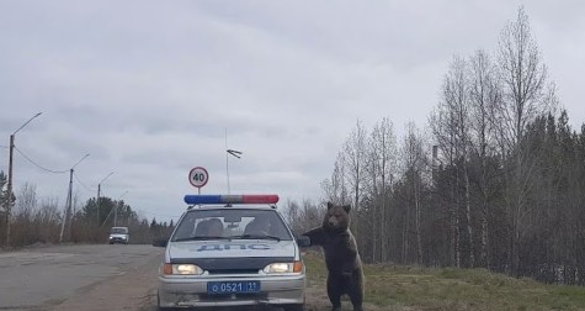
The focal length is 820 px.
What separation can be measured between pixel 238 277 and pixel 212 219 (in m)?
1.82

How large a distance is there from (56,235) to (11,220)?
11.5m

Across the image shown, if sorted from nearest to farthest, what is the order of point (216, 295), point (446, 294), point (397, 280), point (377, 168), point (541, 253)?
point (216, 295) → point (446, 294) → point (397, 280) → point (541, 253) → point (377, 168)

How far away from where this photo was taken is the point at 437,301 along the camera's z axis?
578 inches

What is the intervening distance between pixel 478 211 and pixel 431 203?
7.36 meters

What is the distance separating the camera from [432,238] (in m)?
48.7

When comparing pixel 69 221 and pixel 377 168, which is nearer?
pixel 377 168

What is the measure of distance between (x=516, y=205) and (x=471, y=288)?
1814 cm

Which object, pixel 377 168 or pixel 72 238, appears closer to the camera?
pixel 377 168

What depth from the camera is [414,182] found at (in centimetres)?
4831

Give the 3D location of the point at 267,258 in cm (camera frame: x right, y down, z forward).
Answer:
(-32, 135, 1073)

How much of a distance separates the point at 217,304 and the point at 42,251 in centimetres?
3960

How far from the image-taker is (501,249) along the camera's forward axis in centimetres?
3813

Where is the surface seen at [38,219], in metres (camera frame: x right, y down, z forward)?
(-21.49, 5.37, 68.91)

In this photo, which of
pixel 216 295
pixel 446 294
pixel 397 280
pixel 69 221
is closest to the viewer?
pixel 216 295

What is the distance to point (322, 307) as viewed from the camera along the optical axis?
1334 cm

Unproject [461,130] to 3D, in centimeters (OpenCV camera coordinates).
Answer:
(812, -121, 3969)

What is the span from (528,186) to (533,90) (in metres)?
4.26

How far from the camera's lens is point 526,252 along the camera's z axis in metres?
35.2

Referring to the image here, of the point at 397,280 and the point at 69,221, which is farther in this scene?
the point at 69,221

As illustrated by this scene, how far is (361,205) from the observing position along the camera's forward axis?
53.4 meters

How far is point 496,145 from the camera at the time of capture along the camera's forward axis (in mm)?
37968

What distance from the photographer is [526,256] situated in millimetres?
35170
